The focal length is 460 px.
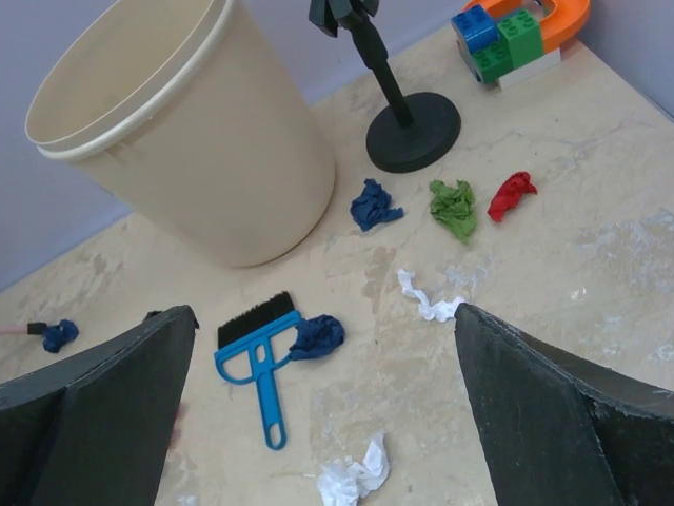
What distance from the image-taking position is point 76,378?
8.3 centimetres

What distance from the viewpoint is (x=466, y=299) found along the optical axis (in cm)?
40.2

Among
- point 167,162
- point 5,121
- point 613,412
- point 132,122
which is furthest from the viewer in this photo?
point 5,121

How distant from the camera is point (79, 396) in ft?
0.26

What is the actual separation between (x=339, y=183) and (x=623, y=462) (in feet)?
1.62

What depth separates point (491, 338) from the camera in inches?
4.59

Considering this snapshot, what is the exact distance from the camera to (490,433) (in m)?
0.12

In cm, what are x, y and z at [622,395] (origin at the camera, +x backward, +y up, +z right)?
(-8.1, -2.5, 5.1)

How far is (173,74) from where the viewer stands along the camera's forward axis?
33.4 centimetres

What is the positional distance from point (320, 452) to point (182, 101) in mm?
310

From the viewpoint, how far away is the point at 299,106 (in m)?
0.47

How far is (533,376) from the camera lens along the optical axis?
9.3 cm

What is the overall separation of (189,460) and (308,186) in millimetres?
303

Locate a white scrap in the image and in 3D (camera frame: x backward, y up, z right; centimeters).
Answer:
[352, 473], at (-36.1, -17.6, 1.2)

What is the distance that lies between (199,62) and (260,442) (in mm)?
331

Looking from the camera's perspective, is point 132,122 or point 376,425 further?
point 376,425

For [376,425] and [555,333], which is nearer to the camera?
[555,333]

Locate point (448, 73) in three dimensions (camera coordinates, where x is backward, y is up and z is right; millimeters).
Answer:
(-558, 217, 134)
